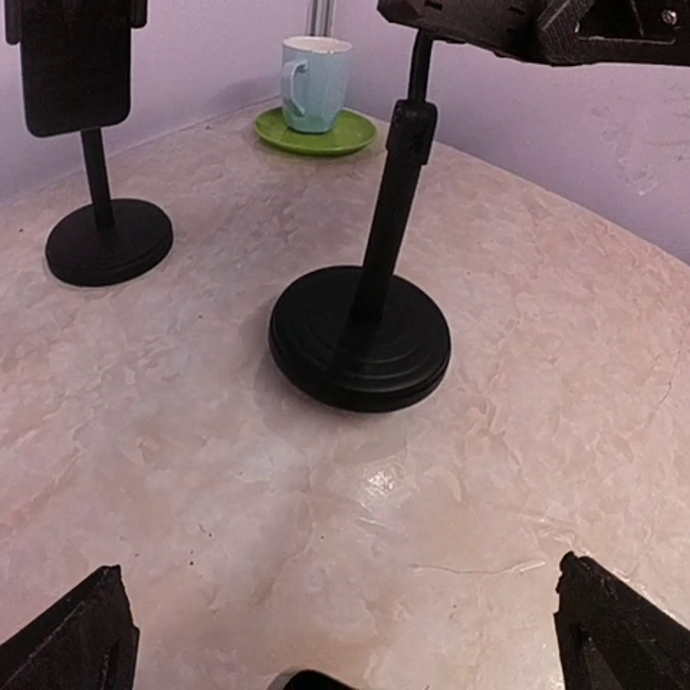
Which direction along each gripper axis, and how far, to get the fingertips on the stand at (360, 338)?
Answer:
right by 1.3 centimetres, down by 4.5 centimetres, forward by 21.7 centimetres
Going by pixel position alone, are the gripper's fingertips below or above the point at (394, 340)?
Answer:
below
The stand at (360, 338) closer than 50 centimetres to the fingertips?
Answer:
yes
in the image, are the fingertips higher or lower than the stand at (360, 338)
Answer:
lower
